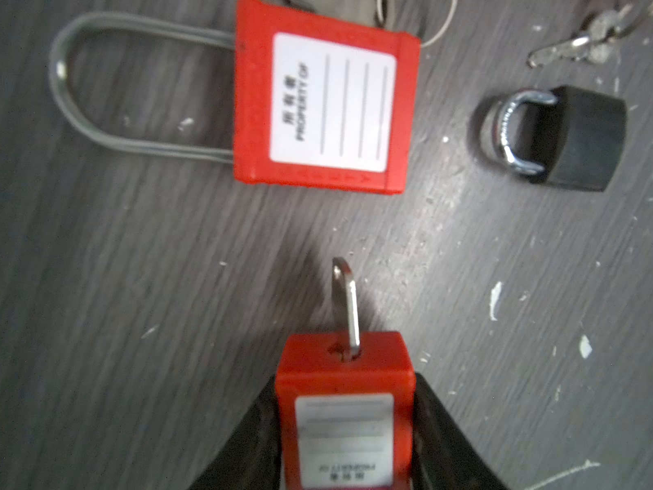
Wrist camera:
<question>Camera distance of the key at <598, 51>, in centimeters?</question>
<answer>9.4 centimeters</answer>
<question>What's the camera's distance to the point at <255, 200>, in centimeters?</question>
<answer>8.9 centimeters</answer>
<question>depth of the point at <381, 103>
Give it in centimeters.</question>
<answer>6.9 centimeters</answer>
